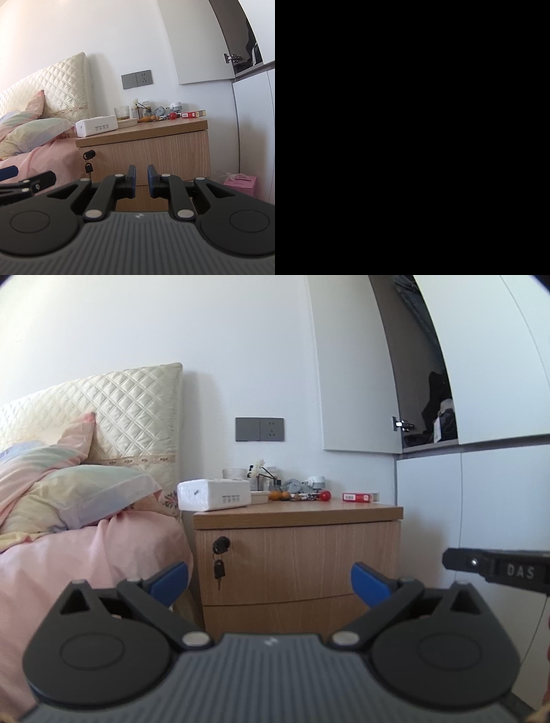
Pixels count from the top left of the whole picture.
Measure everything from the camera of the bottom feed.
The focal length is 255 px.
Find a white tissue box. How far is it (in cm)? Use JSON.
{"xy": [214, 494], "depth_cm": 47.0}
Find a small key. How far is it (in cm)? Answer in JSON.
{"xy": [217, 572], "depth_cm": 40.7}
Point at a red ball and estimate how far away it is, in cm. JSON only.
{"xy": [325, 495], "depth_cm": 69.9}
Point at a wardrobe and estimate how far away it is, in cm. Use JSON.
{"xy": [480, 499], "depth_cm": 54.4}
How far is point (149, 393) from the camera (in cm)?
68.6
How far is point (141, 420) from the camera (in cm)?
67.9
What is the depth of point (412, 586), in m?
0.084
